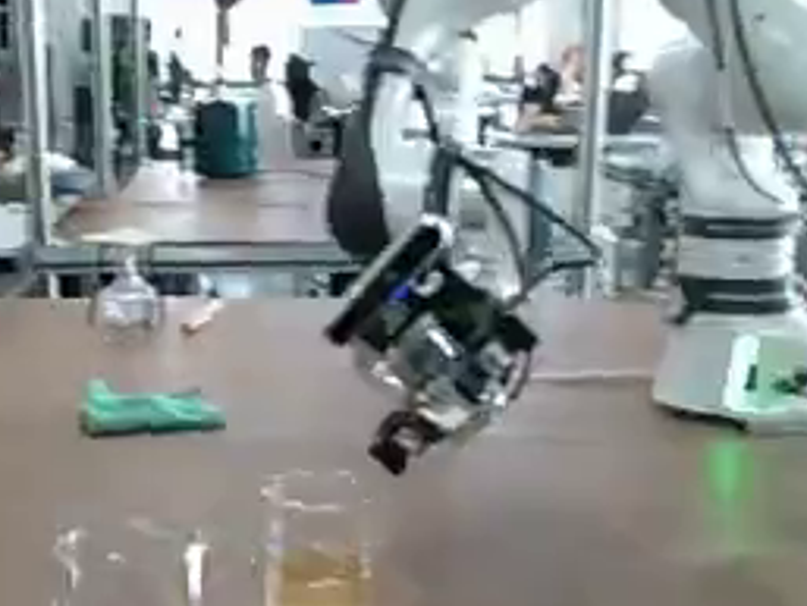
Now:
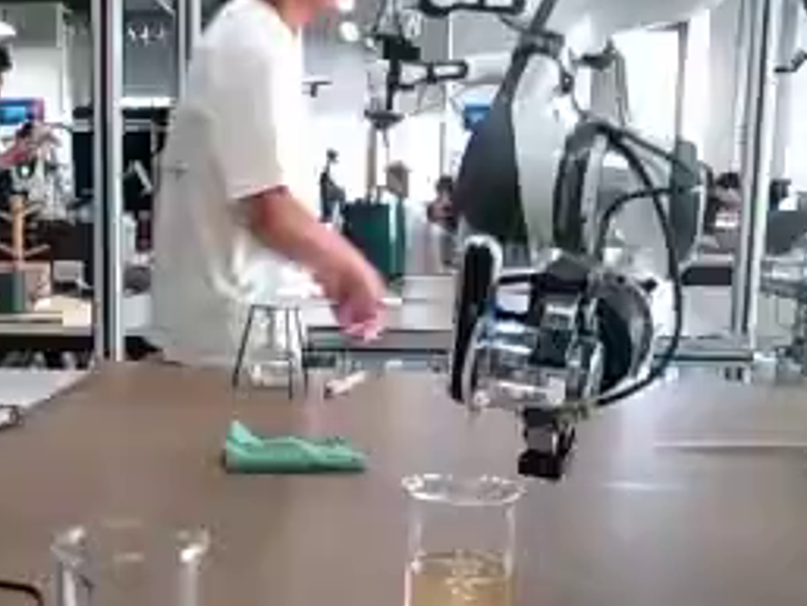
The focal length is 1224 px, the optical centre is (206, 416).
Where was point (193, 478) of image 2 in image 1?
[56, 446]
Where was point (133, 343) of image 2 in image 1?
out of view
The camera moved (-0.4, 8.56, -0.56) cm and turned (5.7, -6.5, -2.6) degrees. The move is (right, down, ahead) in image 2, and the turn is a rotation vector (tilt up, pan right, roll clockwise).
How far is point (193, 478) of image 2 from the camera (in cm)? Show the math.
Match in image 1: (56, 446)
Lens distortion: small
With the camera's turn undone = (56, 446) rotated by (-5.7, 6.5, 2.6) degrees = (191, 564)
Shift in y = 564 - 478 = 86 px
Pixels from centre = 564 - 416 = 148 px
Depth = (focal length · move down - pixels from centre · move ahead) / shift = (1224 · 8.56 - 148 · (-0.56)) / 86 = (10477.44 - (-82.88)) / 86 = 10560.32 / 86 = 122.8 cm
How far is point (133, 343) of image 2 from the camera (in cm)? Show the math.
Match in image 1: out of view, so can't triangulate
Depth ≈ 271.8 cm
